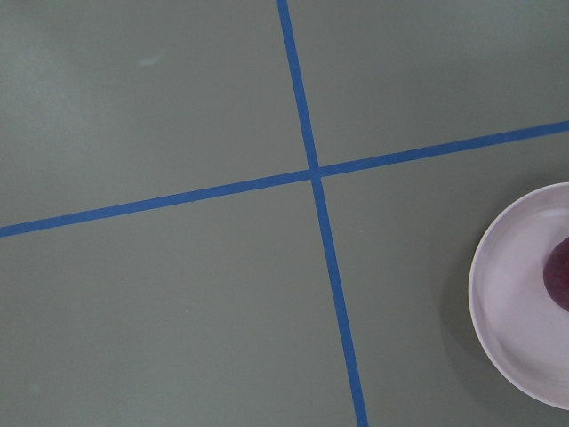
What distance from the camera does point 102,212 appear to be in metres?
0.41

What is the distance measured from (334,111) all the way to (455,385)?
0.939 feet

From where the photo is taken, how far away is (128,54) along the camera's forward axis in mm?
421

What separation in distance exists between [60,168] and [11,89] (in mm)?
100

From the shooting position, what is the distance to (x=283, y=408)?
394 mm

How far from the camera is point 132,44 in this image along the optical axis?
1.382 feet

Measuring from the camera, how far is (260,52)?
16.33 inches

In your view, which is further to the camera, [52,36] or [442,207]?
[52,36]

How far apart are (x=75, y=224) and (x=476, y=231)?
394 mm

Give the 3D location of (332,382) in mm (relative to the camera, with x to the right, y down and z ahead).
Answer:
(45, 159, 393)

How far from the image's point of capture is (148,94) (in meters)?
0.42

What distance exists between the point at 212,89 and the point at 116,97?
99 millimetres

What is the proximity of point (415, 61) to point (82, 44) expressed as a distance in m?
0.34

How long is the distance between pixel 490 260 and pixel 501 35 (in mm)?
222

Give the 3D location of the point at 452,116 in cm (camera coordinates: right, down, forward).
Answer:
(16.4, -9.7, 40.3)

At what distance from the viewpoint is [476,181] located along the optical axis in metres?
0.40

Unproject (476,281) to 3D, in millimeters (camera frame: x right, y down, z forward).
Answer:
(175, 61, 378)

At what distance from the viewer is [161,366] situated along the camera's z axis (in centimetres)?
40.1

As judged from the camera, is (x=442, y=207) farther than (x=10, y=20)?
No

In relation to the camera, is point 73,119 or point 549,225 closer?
point 549,225

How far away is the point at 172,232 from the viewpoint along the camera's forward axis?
408 millimetres
